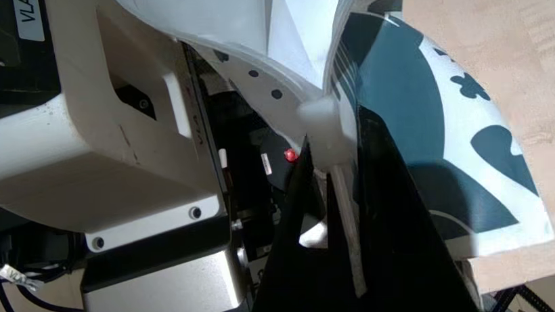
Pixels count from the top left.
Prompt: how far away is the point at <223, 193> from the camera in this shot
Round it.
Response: 0.44 m.

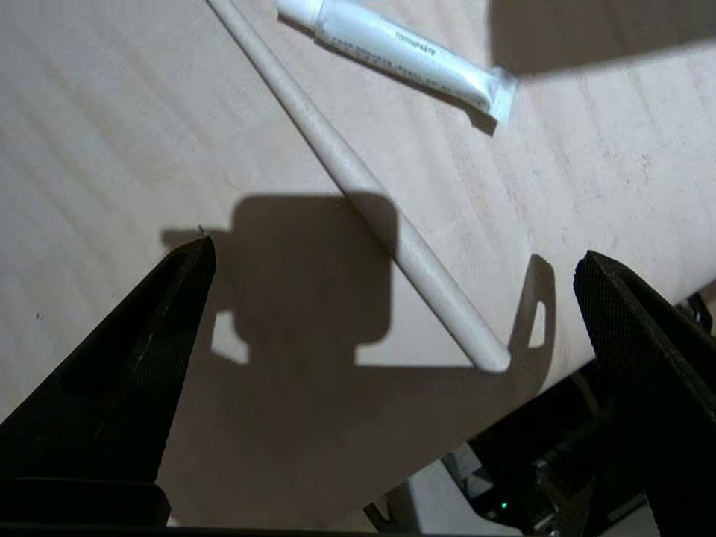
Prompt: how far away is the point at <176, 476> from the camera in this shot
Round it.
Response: 0.15 m.

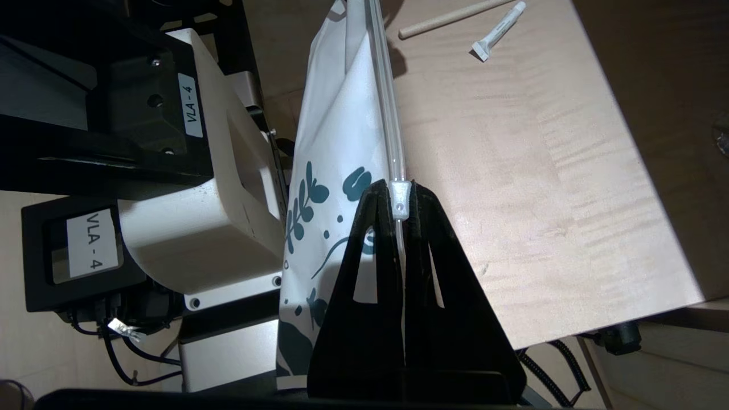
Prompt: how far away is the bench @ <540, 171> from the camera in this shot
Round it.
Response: 0.34 m.

